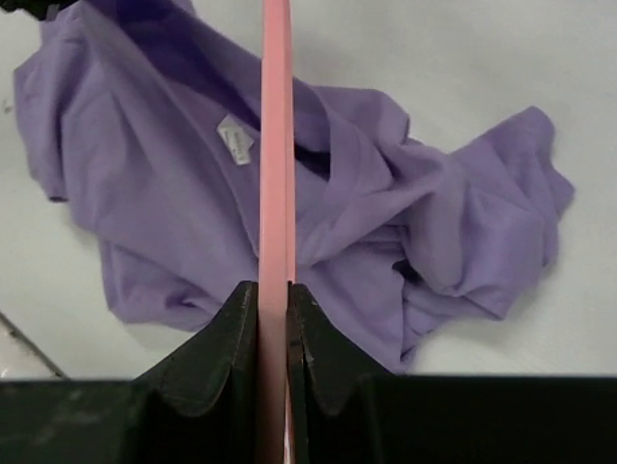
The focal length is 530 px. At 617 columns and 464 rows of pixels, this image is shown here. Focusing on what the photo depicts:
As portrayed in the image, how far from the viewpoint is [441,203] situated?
0.991ft

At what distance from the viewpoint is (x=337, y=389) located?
7.6cm

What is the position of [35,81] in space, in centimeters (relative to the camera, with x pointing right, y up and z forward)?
(-19.5, 10.8, 36.3)

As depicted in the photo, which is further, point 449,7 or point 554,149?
point 449,7

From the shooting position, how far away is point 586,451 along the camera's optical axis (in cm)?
3.2

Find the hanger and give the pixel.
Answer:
[274,100]

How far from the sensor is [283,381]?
0.368 ft

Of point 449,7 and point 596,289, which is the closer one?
point 596,289

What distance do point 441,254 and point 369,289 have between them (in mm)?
53

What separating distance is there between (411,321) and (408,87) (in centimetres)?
18.5

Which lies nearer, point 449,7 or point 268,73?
point 268,73

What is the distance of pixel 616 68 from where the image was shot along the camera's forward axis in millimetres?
397

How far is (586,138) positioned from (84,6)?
347 mm

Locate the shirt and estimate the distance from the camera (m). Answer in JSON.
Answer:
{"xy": [156, 167], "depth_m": 0.338}

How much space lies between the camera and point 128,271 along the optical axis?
37.7cm

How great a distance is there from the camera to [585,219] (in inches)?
14.55

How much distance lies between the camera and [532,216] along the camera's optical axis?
34.4cm

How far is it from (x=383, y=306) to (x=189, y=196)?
5.65 inches

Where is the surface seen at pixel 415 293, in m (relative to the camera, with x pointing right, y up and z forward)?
(0.068, -0.039, 0.345)
